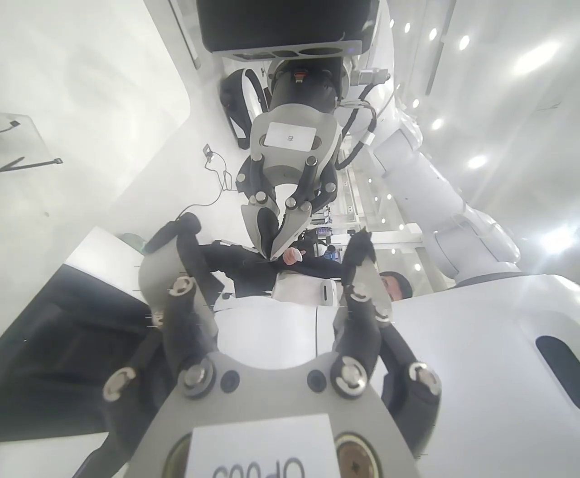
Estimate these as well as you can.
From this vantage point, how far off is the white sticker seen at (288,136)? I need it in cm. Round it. 16 centimetres
